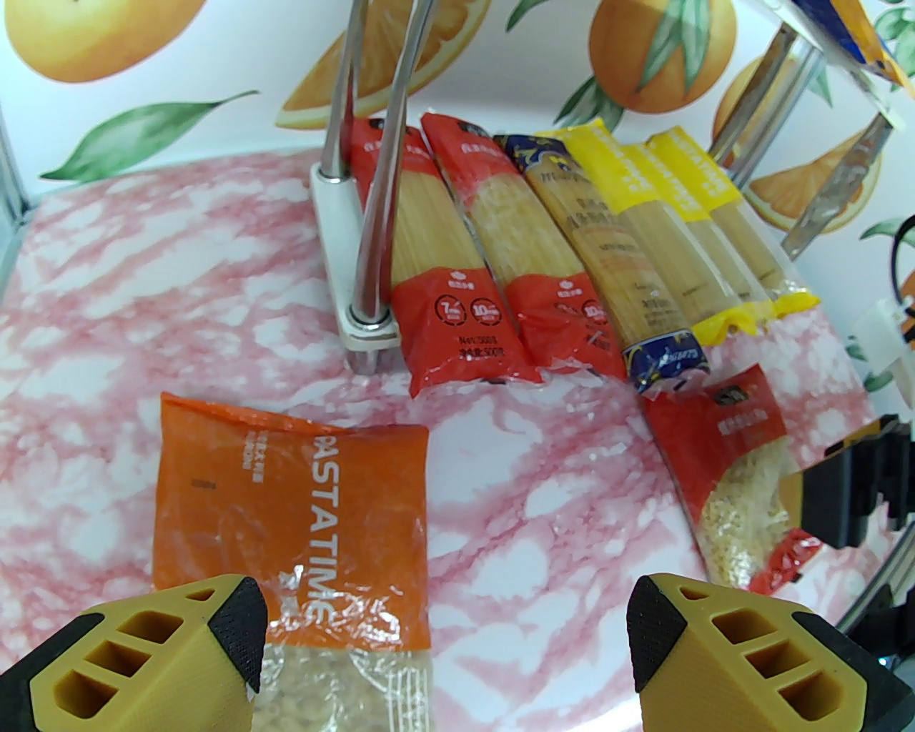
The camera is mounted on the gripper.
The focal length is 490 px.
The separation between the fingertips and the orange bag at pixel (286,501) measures 18.8 centimetres.
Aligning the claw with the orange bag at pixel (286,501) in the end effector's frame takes 7.8 centimetres left and 10.1 centimetres down.
